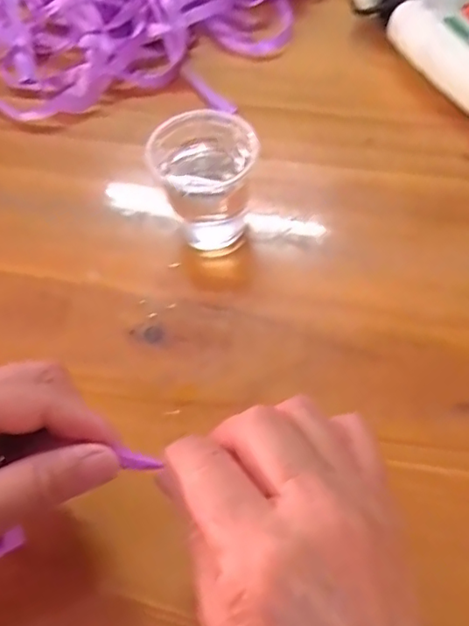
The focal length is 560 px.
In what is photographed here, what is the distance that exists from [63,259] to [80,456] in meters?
0.18

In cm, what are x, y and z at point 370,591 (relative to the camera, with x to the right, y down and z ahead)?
(4.2, 8.6, 17.1)

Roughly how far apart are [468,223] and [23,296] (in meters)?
0.29

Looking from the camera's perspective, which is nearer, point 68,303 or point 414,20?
point 68,303

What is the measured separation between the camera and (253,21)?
48.1 cm

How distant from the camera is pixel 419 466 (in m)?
0.28

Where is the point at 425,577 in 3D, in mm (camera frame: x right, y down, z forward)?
(87, 121, 253)

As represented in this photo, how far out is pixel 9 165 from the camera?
1.356 feet

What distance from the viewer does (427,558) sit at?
0.843 ft

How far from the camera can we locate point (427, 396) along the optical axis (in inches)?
11.88

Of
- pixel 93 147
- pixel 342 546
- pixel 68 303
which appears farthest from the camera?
pixel 93 147

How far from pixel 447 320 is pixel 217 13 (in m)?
0.34

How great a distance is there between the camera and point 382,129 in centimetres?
42.2

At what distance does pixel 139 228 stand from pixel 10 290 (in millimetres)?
92

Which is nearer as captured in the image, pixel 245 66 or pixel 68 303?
pixel 68 303

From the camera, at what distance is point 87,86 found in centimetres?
43.4

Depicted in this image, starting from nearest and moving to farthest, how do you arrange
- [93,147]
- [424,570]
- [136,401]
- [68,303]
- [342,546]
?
1. [342,546]
2. [424,570]
3. [136,401]
4. [68,303]
5. [93,147]

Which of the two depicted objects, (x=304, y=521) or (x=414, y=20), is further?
(x=414, y=20)

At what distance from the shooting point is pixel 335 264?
34.8 cm

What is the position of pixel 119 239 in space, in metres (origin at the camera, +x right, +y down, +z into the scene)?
(-0.078, -0.050, 0.378)

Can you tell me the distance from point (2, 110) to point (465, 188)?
36.0 centimetres

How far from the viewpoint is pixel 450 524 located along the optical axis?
26.6 centimetres
